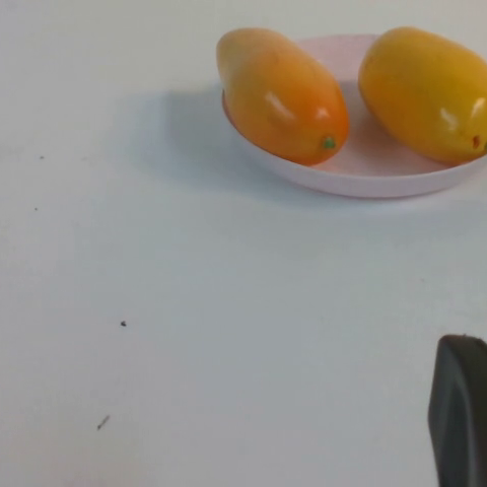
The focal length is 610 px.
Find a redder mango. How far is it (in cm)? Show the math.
Pixel: (283, 96)
Endpoints: (246, 137), (310, 55)
Size in the image = √((310 − 246)² + (137 − 55)²) = 104 px
Physical size ≈ 6.1 cm
Depth = focal length × physical size / size in the image = 610 × 6.1 / 104 = 35.8 cm
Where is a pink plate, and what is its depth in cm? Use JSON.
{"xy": [373, 168], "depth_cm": 36.7}
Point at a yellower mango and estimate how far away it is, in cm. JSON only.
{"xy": [433, 94], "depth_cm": 33.8}
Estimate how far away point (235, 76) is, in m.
0.353
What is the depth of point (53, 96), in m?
0.443
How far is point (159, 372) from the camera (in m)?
0.262
